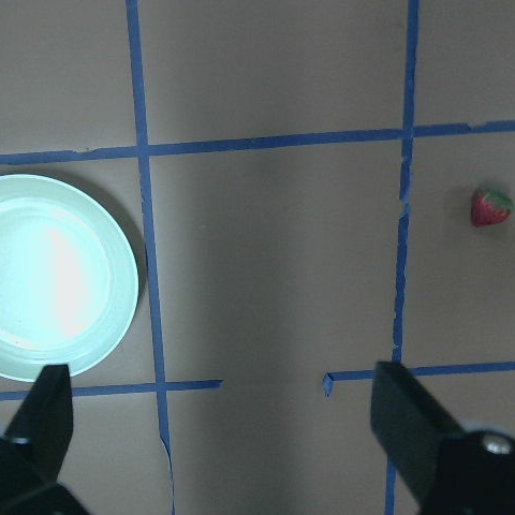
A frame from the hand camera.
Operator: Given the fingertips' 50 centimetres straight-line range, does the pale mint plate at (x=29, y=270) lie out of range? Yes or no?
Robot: No.
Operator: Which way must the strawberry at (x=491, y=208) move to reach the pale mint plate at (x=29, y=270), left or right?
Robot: left
